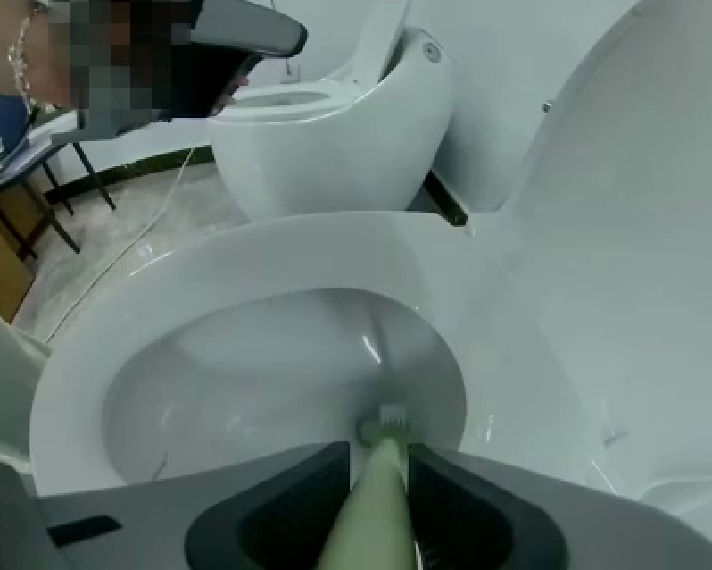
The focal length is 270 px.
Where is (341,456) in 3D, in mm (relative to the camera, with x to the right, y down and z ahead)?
(-6, 65, 90)

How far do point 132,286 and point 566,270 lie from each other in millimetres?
409

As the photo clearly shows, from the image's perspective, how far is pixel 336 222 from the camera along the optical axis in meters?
0.270

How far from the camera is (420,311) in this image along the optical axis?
247 millimetres

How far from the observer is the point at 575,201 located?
209 millimetres

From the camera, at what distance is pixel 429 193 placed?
1.126m

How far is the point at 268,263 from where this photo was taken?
0.827 ft

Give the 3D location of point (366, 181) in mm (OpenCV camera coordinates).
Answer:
(25, -268, 682)

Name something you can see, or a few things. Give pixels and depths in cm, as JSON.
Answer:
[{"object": "toilet bowl", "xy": [218, 395], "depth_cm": 31.7}]

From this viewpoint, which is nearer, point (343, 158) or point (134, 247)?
point (343, 158)

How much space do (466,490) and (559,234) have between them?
0.264m

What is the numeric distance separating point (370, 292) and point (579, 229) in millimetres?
212

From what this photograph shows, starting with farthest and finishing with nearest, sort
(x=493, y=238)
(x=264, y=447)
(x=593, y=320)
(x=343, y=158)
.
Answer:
(x=343, y=158), (x=264, y=447), (x=493, y=238), (x=593, y=320)

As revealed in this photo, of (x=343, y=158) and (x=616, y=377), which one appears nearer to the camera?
(x=616, y=377)

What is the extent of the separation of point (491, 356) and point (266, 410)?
0.302 meters

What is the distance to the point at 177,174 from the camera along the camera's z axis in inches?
48.28

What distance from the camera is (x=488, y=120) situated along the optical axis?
2.348ft

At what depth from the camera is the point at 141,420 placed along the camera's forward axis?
20.0 cm
